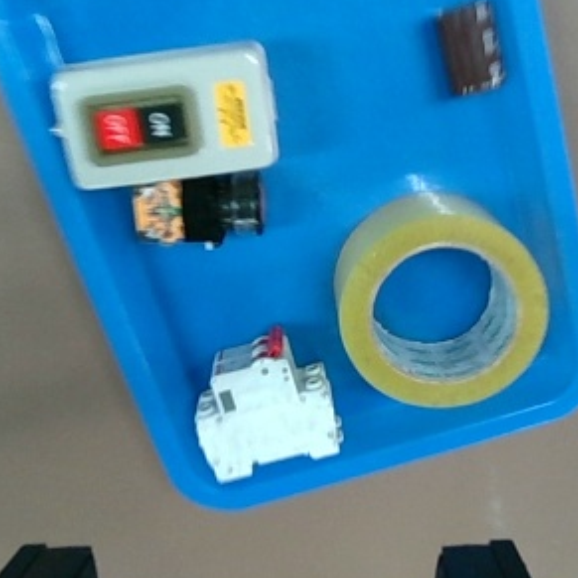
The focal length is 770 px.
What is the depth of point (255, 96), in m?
0.361
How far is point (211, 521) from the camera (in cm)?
50.5
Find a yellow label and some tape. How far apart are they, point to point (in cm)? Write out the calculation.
Yellow label: at (227, 92), depth ≈ 35.8 cm
Tape: at (461, 370), depth ≈ 42.9 cm
Gap in the image plane ≈ 18.3 cm
Depth gap = 42.9 − 35.8 = 7.1 cm
Distance = √(gap in the image plane² + depth gap²) = √(18.3² + 7.1²) = 19.6 cm
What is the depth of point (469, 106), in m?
0.417
